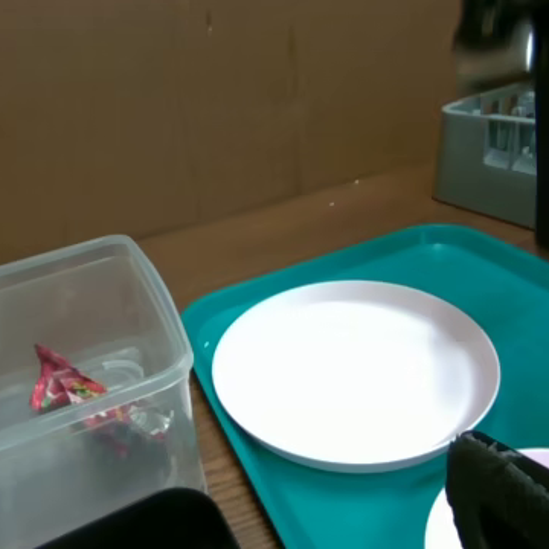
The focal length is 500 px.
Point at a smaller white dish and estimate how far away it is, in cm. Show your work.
Location: (356, 365)
Edges: (212, 376), (499, 376)
Span in the image = 499 - 212 = 287 px
Actual span ≈ 18.1 cm
Depth = focal length × actual span / span in the image = 500 × 18.1 / 287 = 31.5 cm
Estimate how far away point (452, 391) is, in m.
0.31
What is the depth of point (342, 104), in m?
0.63
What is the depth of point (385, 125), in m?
0.66
